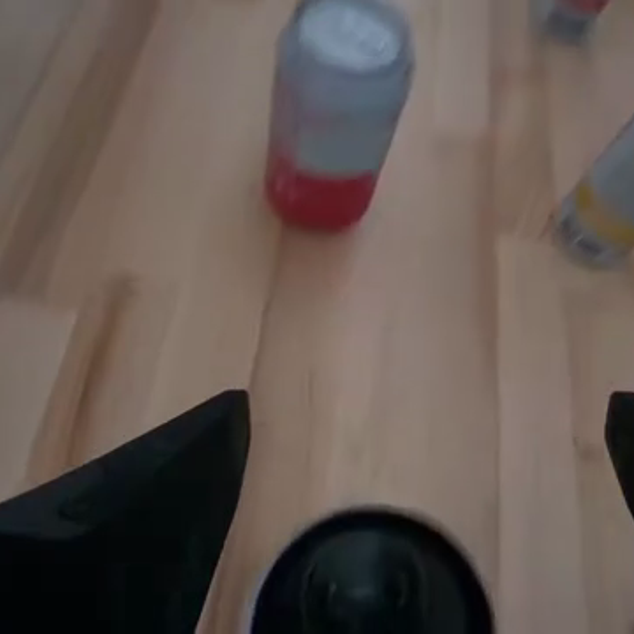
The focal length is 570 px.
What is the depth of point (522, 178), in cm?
40.8
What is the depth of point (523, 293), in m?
0.367
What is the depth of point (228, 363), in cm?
30.2
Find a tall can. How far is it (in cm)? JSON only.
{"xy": [346, 46], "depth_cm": 24.5}
